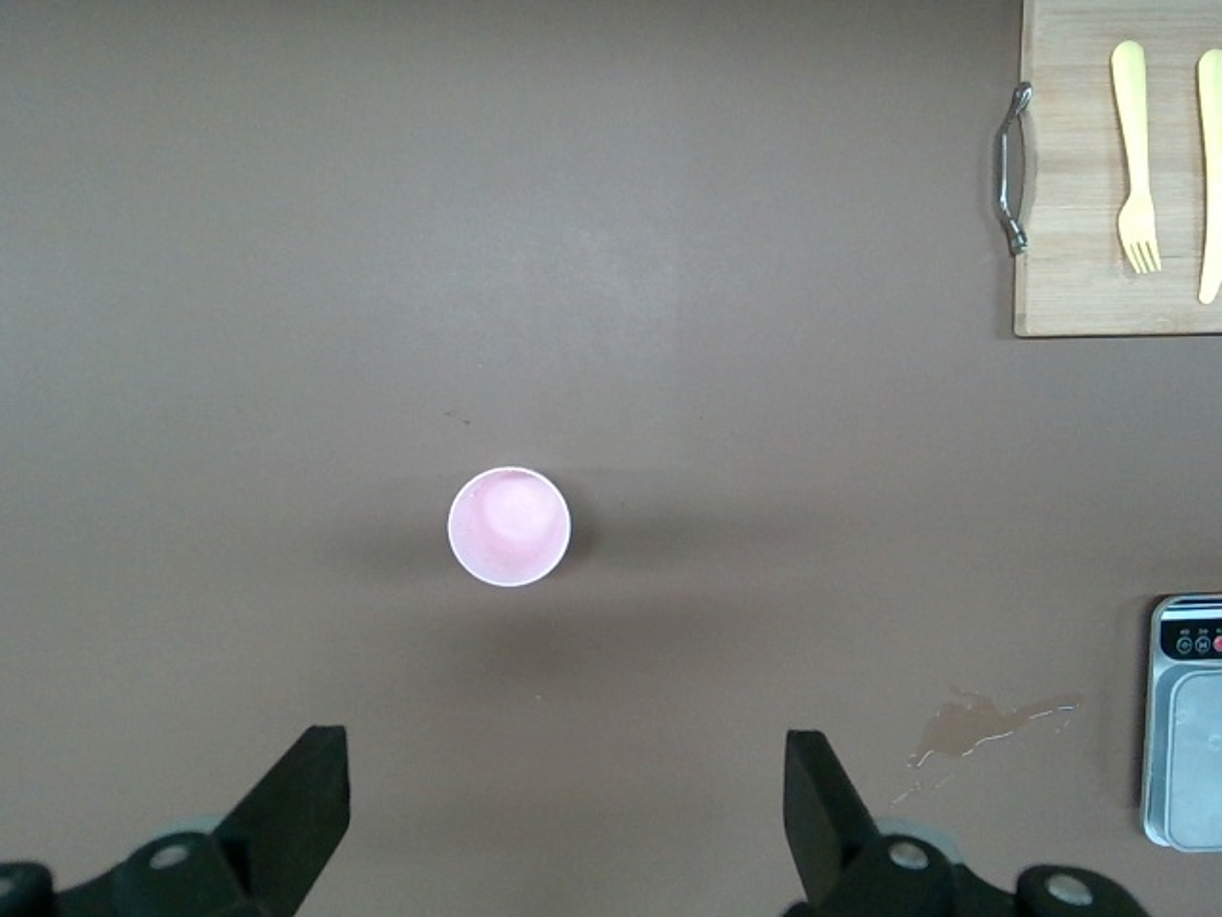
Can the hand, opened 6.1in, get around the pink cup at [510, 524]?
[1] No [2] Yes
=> [2]
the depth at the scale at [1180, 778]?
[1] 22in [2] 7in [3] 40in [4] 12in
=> [1]
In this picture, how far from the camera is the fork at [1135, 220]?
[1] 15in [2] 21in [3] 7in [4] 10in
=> [2]
